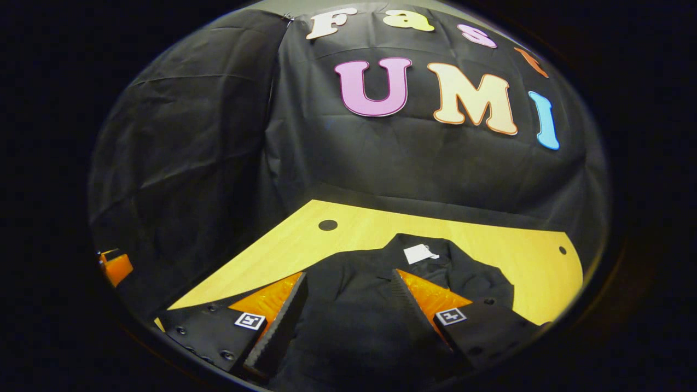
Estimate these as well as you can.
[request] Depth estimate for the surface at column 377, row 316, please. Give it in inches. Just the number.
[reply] 8.6
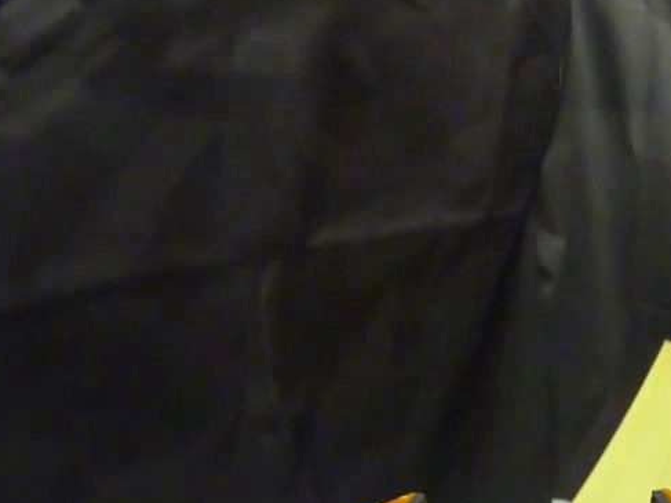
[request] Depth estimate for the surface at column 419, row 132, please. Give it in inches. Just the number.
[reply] 16.6
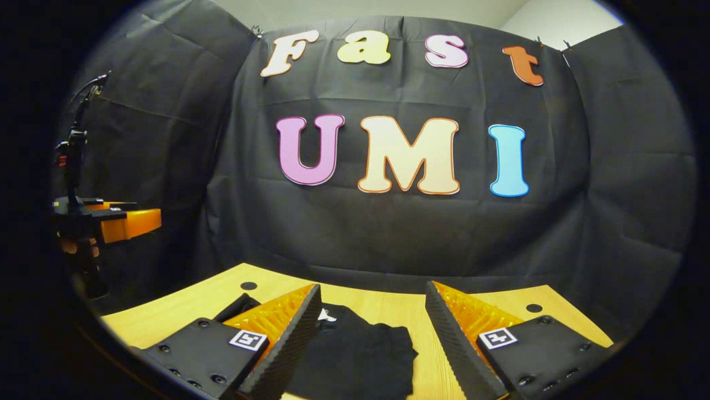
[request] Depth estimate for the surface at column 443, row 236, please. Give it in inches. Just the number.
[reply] 29.0
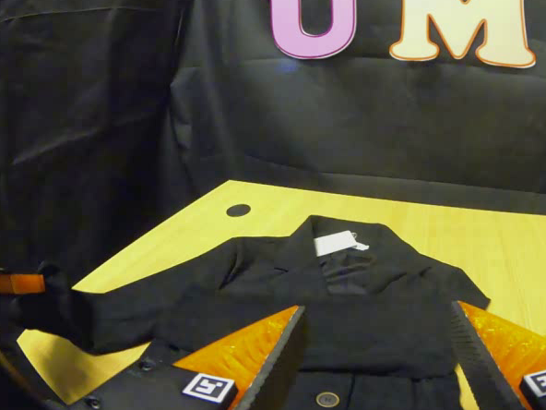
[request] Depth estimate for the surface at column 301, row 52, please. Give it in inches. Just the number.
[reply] 29.7
